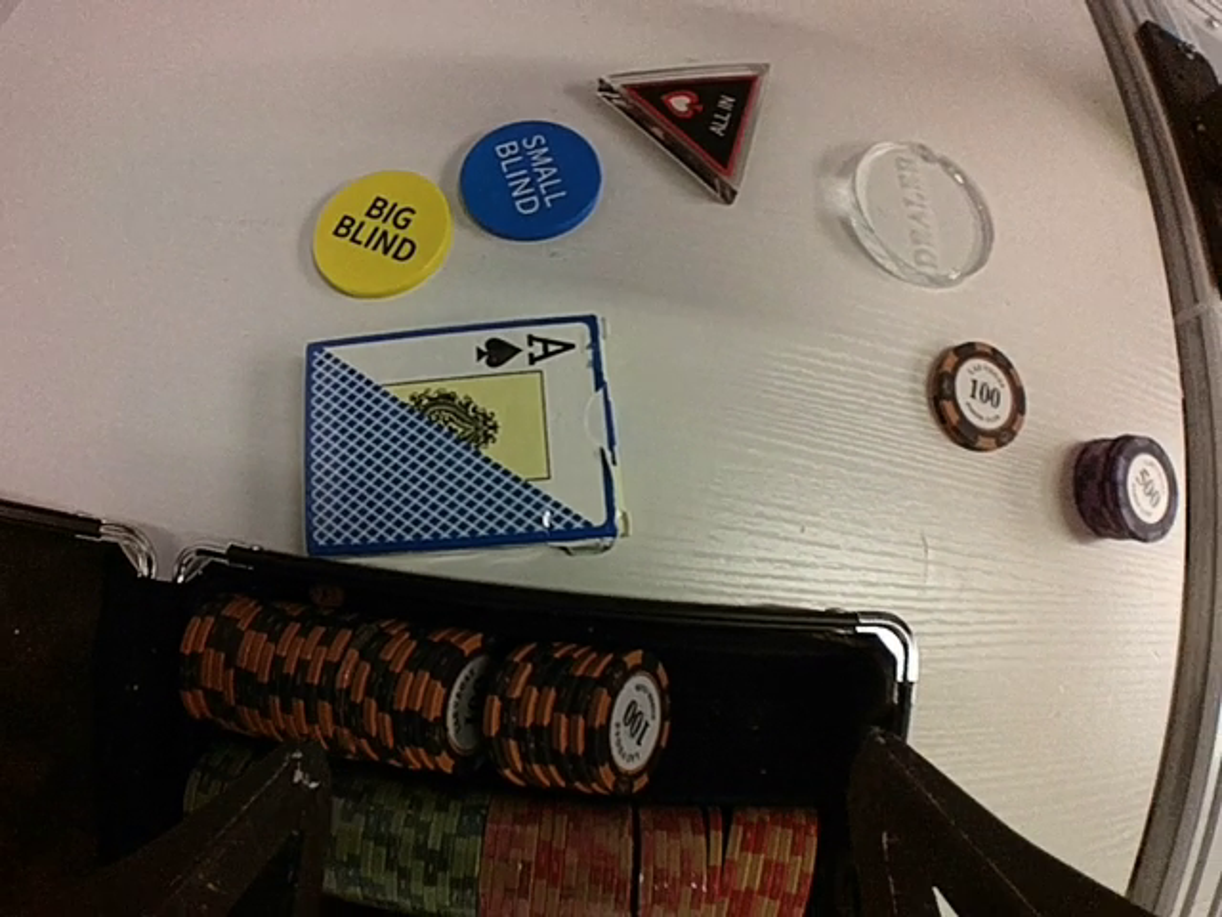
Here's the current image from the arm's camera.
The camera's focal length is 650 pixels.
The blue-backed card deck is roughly 64 millimetres across.
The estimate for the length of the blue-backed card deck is 90 millimetres.
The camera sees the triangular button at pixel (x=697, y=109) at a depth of 221 millimetres.
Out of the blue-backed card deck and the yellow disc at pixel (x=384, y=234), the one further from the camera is the yellow disc.
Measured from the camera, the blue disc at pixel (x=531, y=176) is 214 millimetres away.
